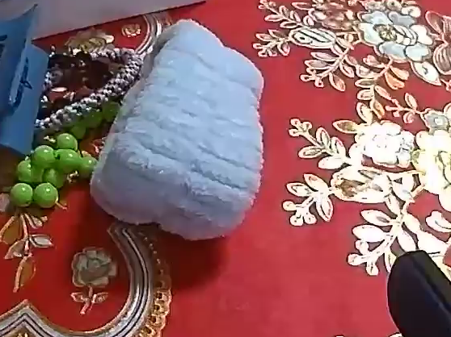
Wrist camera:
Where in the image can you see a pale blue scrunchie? <182, 131>
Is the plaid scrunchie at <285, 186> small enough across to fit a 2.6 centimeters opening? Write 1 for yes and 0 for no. Not in view
